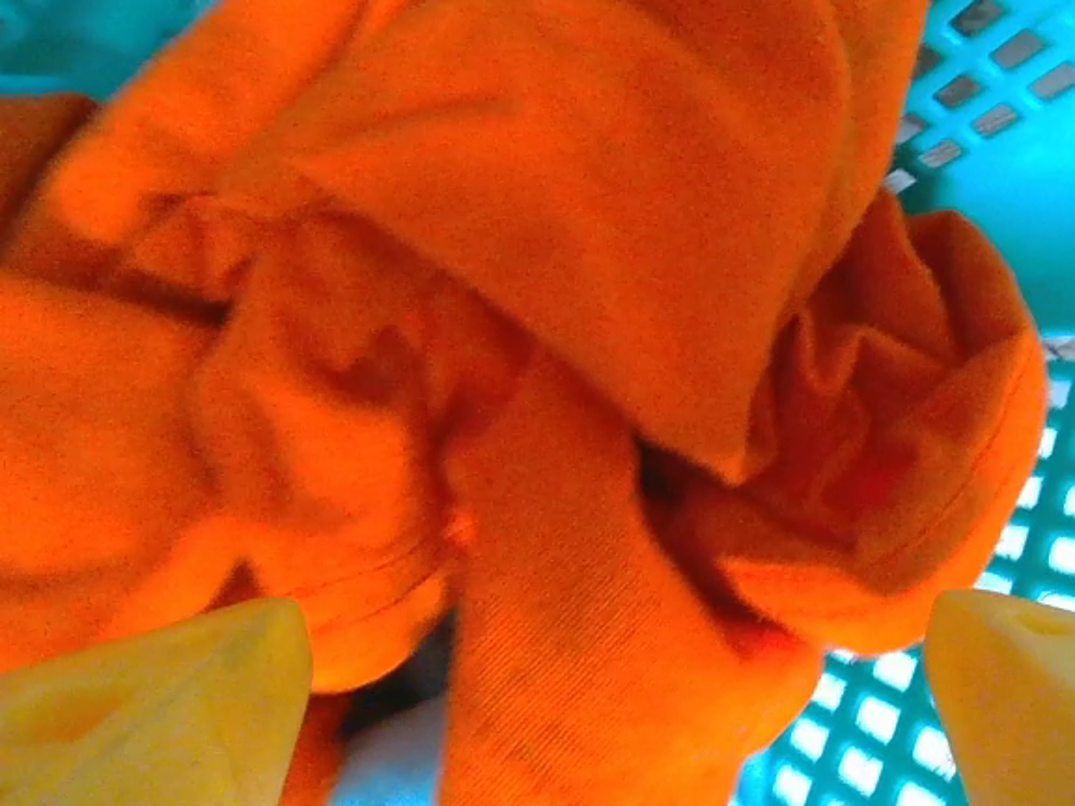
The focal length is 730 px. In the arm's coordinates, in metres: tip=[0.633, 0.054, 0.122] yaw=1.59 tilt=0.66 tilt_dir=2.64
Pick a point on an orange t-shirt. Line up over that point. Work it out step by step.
Orange t-shirt: at (562, 228)
Going straight down, the gripper lands at: (614, 622)
Offset right in the image ≈ -0.008 m
Offset up in the image ≈ 0.050 m
Image right, in the arm's axes = (cos(yaw), sin(yaw)) = (cos(1.59), sin(1.59)) = (-0.019, 1.000)
Image up, in the arm's axes = (-sin(yaw), cos(yaw)) = (-1.000, -0.019)
Move = offset right × image right + offset up × image up = -0.008 × (-0.019, 1.000) + 0.050 × (-1.000, -0.019) = (-0.050, -0.009) m
New position = tip + move = (0.633, 0.054) + (-0.050, -0.009) = (0.583, 0.045) m
Distance to move = √((-0.050)² + (-0.009)²) = 0.051 m
Lined up to begin with (within 0.02 m)? 0.051 ≥ 0.02, so no
